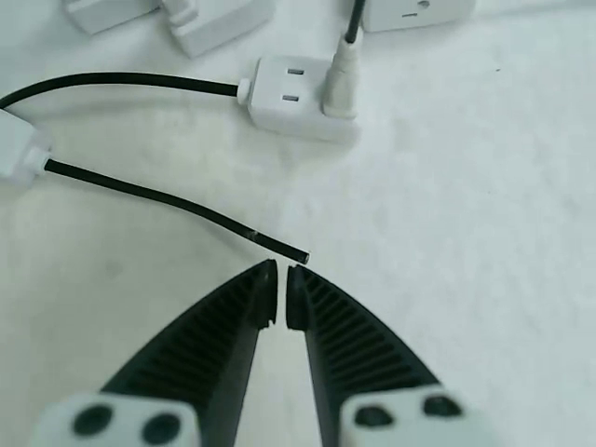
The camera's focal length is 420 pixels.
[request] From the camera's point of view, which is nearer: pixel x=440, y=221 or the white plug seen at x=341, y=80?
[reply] The white plug seen at x=341, y=80
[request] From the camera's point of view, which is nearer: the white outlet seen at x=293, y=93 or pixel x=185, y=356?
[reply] Pixel x=185, y=356
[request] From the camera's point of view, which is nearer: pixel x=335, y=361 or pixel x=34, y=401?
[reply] Pixel x=335, y=361
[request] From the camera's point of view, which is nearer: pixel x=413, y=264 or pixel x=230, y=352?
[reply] Pixel x=230, y=352
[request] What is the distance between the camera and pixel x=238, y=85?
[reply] 7.8 in
